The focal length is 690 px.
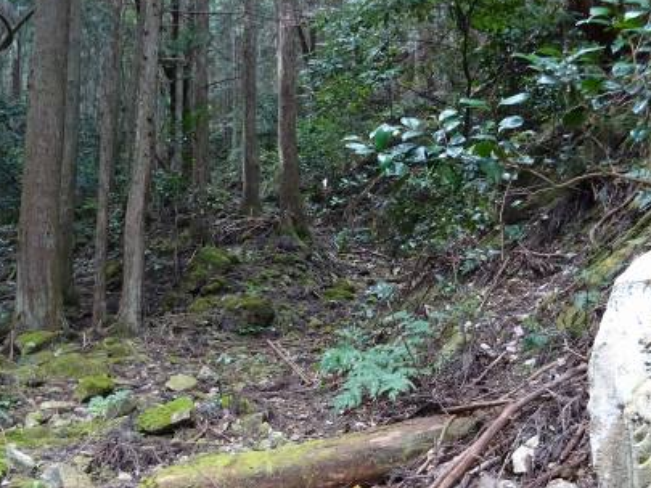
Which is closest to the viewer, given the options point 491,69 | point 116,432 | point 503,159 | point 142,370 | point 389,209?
point 503,159

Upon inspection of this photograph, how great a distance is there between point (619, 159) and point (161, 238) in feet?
28.6

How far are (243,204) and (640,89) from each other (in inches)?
382

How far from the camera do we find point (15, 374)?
21.9 ft

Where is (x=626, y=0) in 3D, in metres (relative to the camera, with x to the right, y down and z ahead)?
(1.59, -1.28, 3.76)

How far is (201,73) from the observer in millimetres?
13023

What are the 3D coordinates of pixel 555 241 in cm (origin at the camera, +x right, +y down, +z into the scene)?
(231, -2, 698)

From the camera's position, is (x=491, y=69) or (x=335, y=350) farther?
(x=491, y=69)

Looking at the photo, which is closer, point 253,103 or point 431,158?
point 431,158

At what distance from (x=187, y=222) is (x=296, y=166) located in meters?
2.47

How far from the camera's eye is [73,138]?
1155 cm

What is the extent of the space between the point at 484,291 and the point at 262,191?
35.0 ft

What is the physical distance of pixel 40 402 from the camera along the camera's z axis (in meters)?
6.14

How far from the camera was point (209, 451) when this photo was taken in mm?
5005

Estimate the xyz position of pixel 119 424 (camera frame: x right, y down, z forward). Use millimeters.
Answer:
(-1663, 1464, 5476)

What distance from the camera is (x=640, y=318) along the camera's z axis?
2402 mm

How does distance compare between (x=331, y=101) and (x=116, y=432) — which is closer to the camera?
(x=116, y=432)

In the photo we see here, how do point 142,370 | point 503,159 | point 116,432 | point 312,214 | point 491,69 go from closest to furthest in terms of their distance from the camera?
point 503,159 < point 116,432 < point 142,370 < point 491,69 < point 312,214

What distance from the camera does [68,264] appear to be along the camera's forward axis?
10.5 meters

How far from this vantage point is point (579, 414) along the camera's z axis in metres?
3.54

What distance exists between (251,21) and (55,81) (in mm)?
5421

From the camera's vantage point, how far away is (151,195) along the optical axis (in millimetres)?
13136

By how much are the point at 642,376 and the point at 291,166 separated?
33.3 ft
